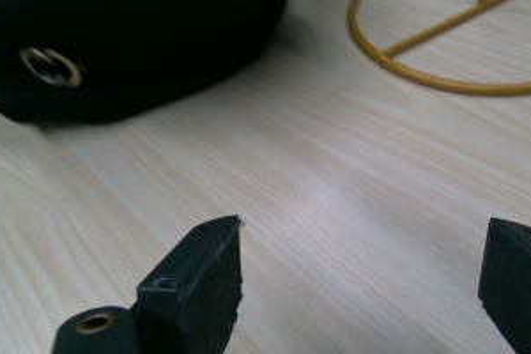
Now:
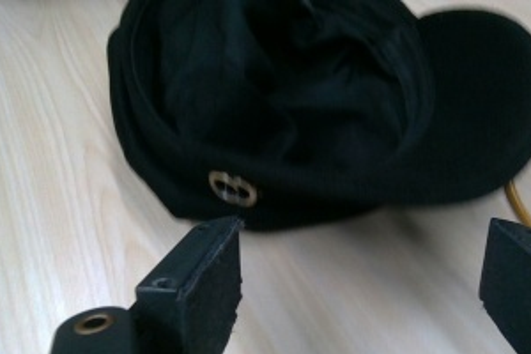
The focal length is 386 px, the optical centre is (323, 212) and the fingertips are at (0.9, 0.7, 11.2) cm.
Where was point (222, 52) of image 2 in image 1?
out of view
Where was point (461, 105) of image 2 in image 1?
out of view
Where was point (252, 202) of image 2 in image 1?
[78, 79]
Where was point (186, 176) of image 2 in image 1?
out of view
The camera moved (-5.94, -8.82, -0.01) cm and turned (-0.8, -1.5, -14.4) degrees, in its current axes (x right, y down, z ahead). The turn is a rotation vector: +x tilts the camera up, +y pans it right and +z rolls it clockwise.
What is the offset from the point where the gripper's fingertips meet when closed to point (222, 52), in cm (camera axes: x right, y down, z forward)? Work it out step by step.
Same point in image 1: out of view, so can't triangulate
Depth by eye: about 21.1 cm
Right of the camera = (x - centre x) * depth / focal length = (222 - 323) * 21.1 / 386 = -5.5 cm
Down from the camera = (y - centre y) * depth / focal length = (52 - 212) * 21.1 / 386 = -8.7 cm
Offset = (right, down, depth) - fingertips = (-5.5, -8.7, 21.1) - (0.9, 0.7, 11.2) = (-6.4, -9.4, 9.9) cm
If I closed now, would that point be between the fingertips? no
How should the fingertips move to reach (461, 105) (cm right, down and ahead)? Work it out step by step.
Same point in image 1: out of view, so can't triangulate
Depth by eye: about 21.0 cm
Right of the camera = (x - centre x) * depth / focal length = (461 - 323) * 21.0 / 386 = 7.5 cm
Down from the camera = (y - centre y) * depth / focal length = (105 - 212) * 21.0 / 386 = -5.8 cm
Offset = (right, down, depth) - fingertips = (7.5, -5.8, 21.0) - (0.9, 0.7, 11.2) = (6.6, -6.5, 9.8) cm
If I closed now, would that point be between the fingertips? no
